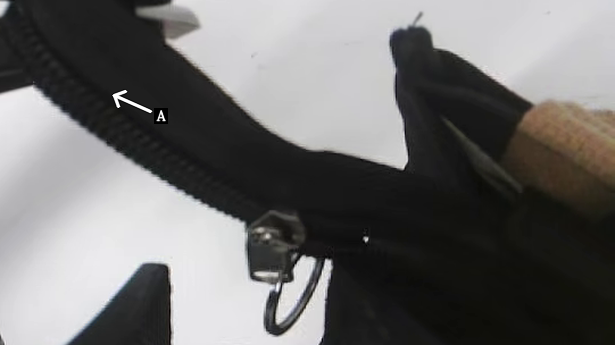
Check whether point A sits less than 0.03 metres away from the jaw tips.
No
